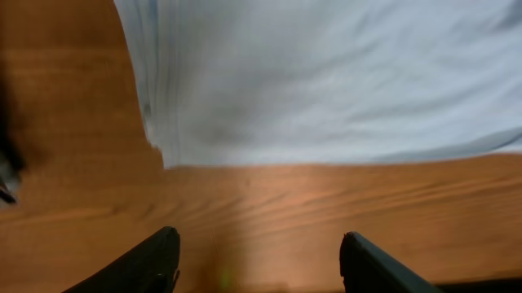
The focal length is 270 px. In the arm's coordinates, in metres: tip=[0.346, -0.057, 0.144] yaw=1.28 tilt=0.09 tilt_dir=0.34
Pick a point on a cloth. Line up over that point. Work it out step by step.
Cloth: at (283, 81)
Spot straight below the gripper: (251, 96)
Offset right in the image ≈ 0.027 m
Offset up in the image ≈ 0.012 m
Image right, in the arm's axes = (cos(yaw), sin(yaw)) = (cos(1.28), sin(1.28)) = (0.287, 0.958)
Image up, in the arm's axes = (-sin(yaw), cos(yaw)) = (-0.958, 0.287)
Move = offset right × image right + offset up × image up = 0.027 × (0.287, 0.958) + 0.012 × (-0.958, 0.287) = (-0.004, 0.029) m
Goal = tip + move = (0.346, -0.057) + (-0.004, 0.029) = (0.342, -0.028) m
Distance to move = √((-0.004)² + 0.029²) = 0.029 m
Already lined up (within 0.02 m)? 0.029 ≥ 0.02, so no
